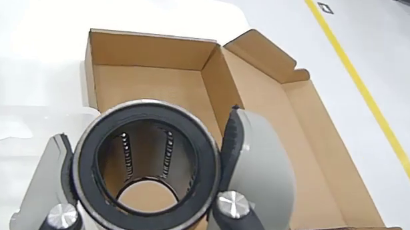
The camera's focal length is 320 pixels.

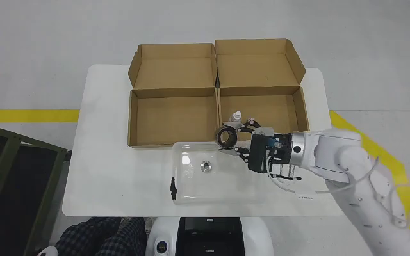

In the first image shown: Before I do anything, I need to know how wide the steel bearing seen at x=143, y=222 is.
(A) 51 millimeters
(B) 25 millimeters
A
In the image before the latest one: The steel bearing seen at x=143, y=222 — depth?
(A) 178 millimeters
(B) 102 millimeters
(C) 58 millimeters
B
